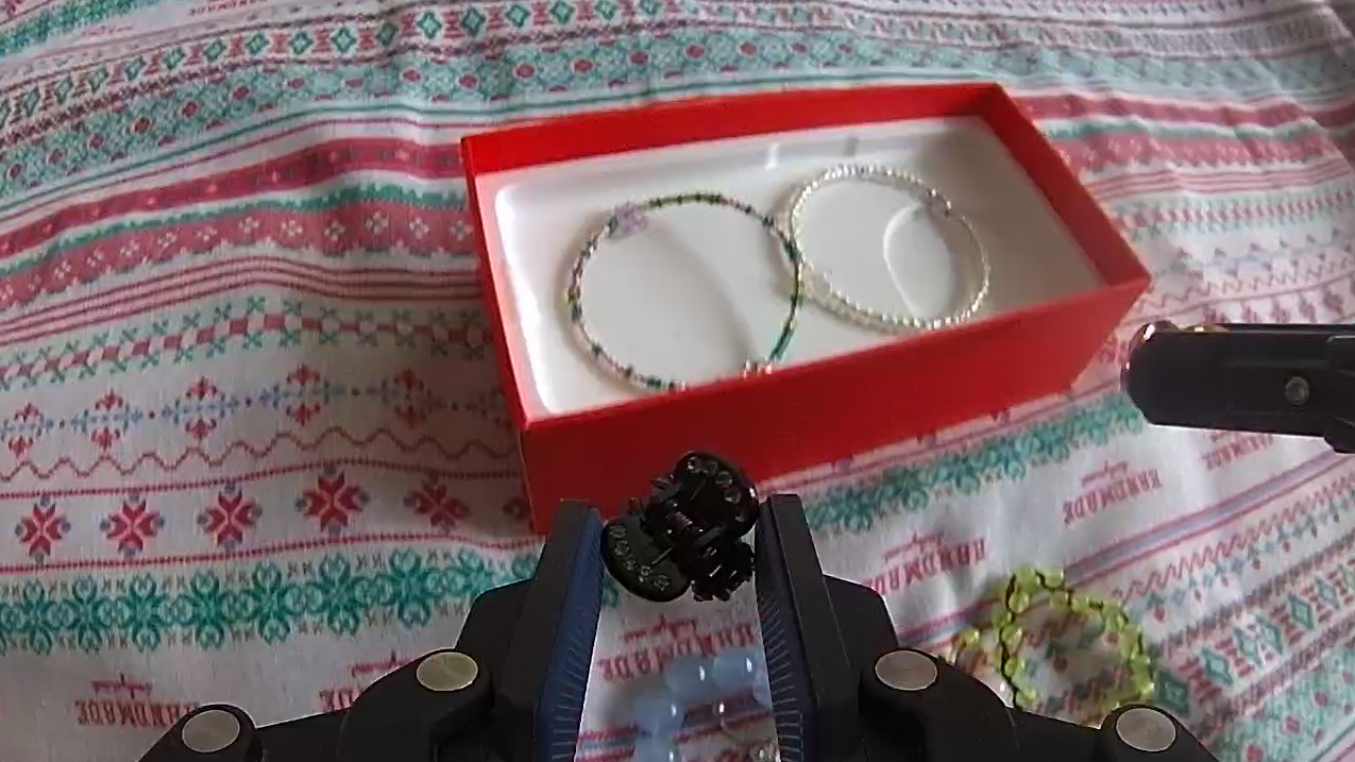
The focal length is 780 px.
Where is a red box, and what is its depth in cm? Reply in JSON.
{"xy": [807, 415], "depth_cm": 18.7}
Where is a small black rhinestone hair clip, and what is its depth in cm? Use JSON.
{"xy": [672, 544], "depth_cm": 12.0}
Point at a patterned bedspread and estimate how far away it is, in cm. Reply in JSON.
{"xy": [175, 434], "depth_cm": 17.7}
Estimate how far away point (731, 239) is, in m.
0.220
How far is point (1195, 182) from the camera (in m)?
0.319
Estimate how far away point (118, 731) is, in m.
0.134
